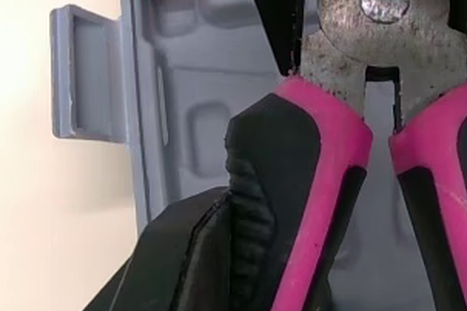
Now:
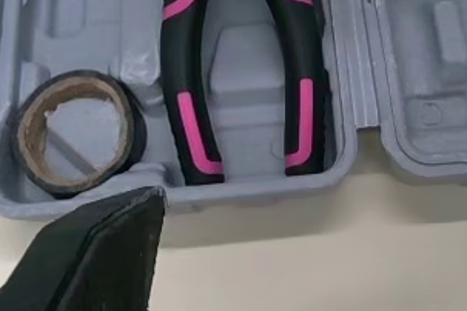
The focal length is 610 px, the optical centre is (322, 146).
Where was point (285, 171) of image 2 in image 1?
out of view
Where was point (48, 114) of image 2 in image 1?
hidden
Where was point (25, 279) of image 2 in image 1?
on the gripper
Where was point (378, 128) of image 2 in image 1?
out of view
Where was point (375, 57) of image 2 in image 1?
out of view
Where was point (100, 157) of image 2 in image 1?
out of view
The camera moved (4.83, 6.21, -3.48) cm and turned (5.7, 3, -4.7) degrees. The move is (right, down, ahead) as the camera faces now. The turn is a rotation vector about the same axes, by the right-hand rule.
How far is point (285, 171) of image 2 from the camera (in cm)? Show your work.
Same point in image 1: out of view, so can't triangulate
Estimated depth: about 19.0 cm
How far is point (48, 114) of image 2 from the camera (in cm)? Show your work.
Same point in image 1: hidden, so can't triangulate
Estimated depth: about 19.8 cm
